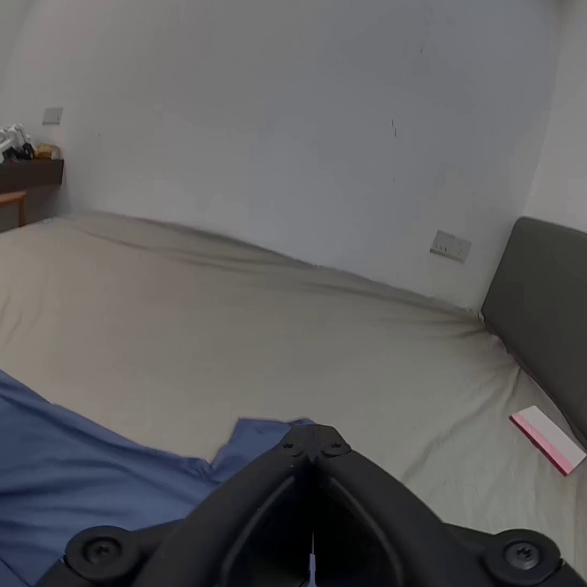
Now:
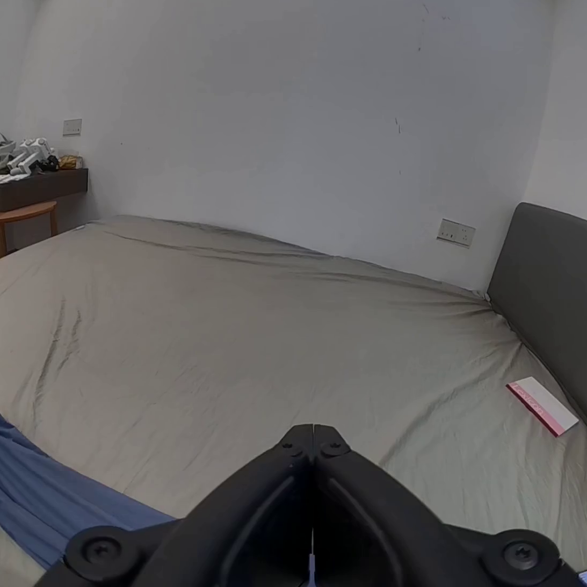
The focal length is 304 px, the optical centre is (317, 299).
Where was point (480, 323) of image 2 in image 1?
[476, 344]
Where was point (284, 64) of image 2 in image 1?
[276, 57]
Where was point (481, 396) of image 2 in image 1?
[484, 430]
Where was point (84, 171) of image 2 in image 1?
[60, 162]
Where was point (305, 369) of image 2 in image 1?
[277, 399]
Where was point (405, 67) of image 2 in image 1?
[405, 68]
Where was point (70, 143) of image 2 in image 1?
[49, 132]
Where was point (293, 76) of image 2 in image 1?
[285, 70]
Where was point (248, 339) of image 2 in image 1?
[210, 357]
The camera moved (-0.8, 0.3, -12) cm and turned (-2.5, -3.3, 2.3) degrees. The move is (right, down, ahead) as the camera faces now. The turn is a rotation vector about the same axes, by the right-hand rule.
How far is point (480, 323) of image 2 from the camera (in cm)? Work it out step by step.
Match in image 1: (476, 344)
Lens distortion: too large to triangulate
Depth ≈ 106.0 cm
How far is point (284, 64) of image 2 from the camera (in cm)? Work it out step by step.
Match in image 1: (276, 57)
Lens distortion: too large to triangulate
Depth ≈ 106.8 cm
